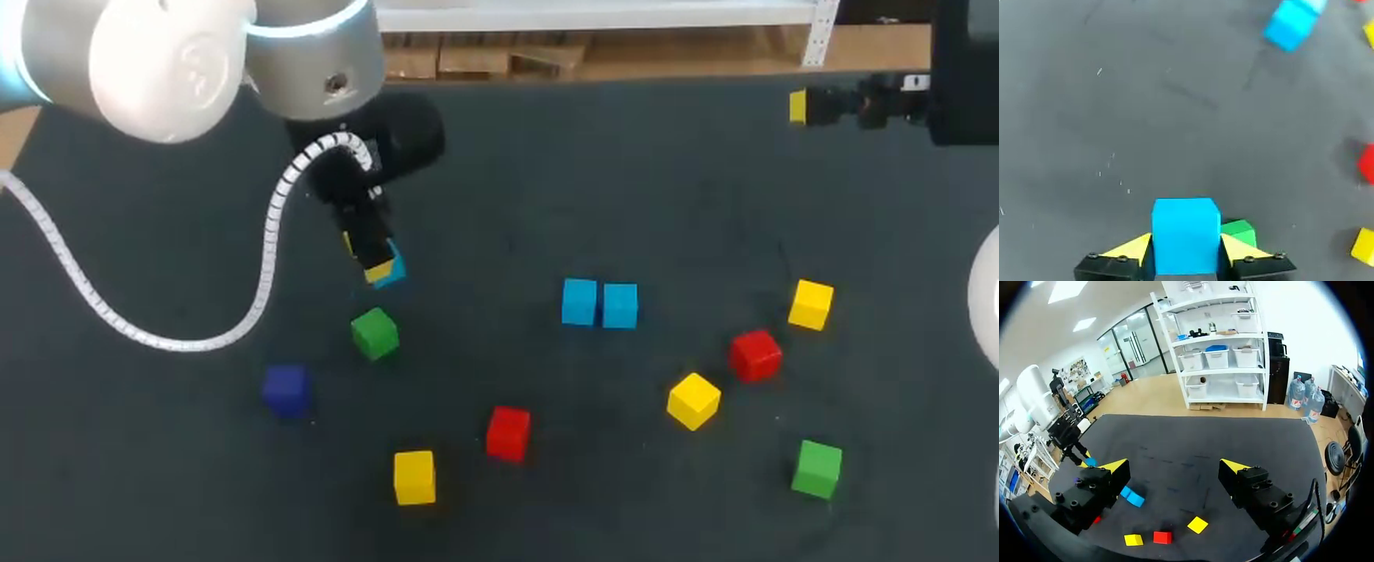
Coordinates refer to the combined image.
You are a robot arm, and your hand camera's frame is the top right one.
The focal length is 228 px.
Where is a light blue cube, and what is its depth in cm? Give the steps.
Location: (1186, 235)
Opposite edges: (1152, 236), (1220, 236)
Apparent size = 1220 - 1152 = 68 px
Actual size: about 3.1 cm
Depth = focal length * actual size / apparent size = 228 * 3.1 / 68 = 10.4 cm
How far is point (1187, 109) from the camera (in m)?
0.176
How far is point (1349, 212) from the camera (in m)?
0.171
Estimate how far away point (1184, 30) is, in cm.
18.0
